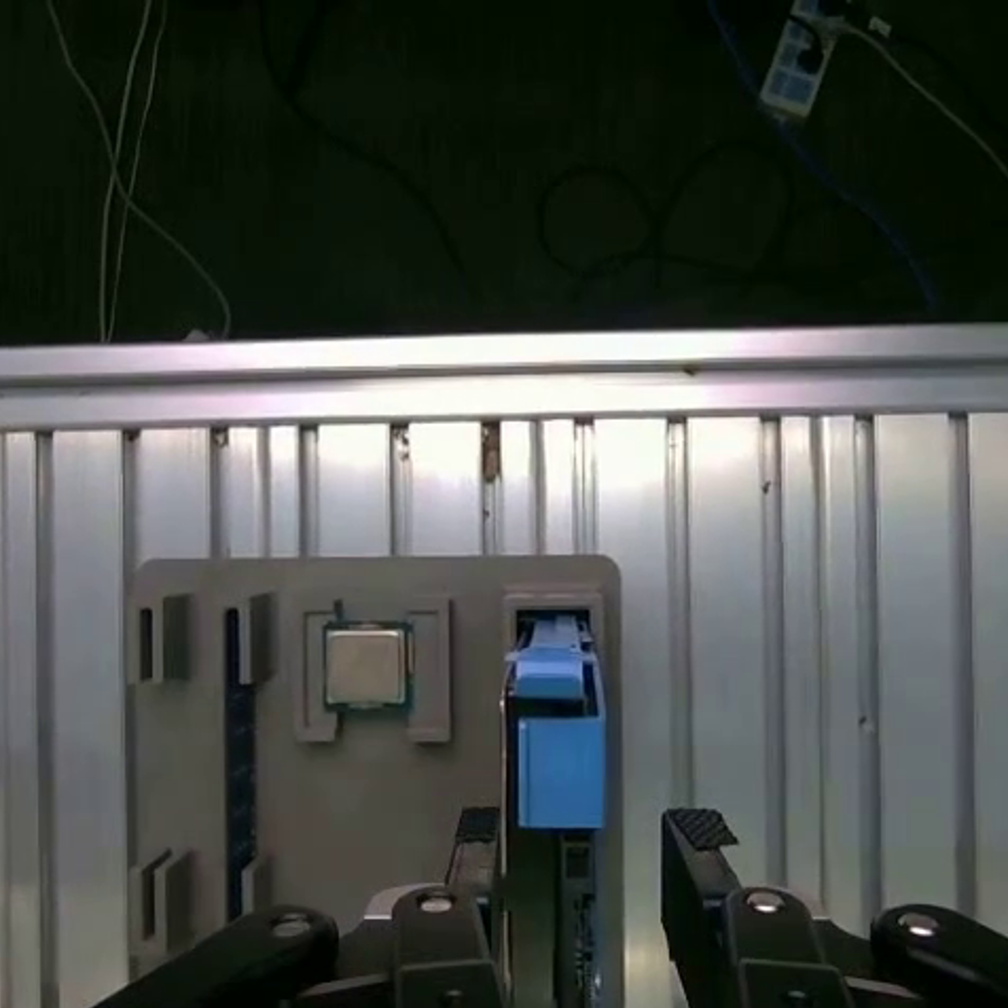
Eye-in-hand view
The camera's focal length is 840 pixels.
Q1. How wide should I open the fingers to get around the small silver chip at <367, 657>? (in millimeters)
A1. 32

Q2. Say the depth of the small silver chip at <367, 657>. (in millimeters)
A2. 342

